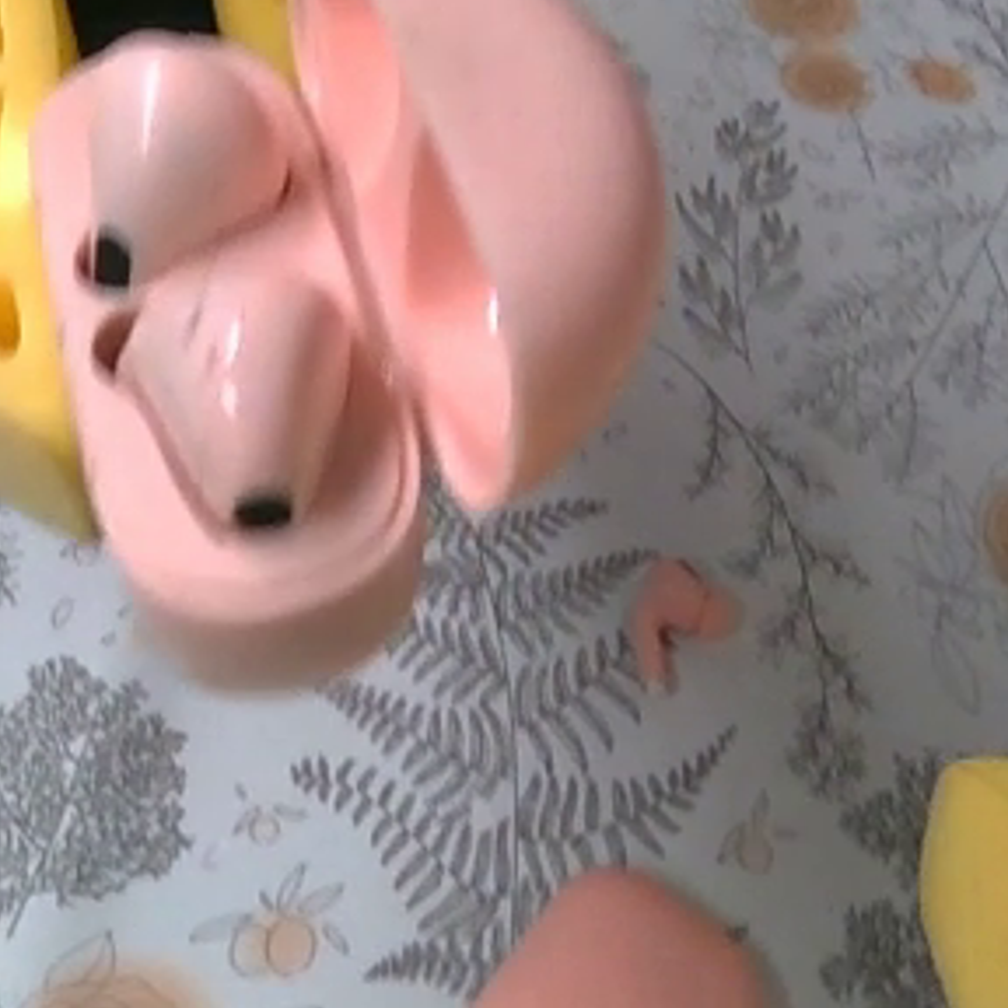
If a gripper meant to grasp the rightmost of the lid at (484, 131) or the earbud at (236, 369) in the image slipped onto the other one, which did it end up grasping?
the earbud
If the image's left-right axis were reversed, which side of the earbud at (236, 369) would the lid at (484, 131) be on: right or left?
left
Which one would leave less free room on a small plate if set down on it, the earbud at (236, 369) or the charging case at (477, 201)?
the charging case
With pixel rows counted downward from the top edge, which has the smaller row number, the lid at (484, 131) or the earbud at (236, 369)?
the lid
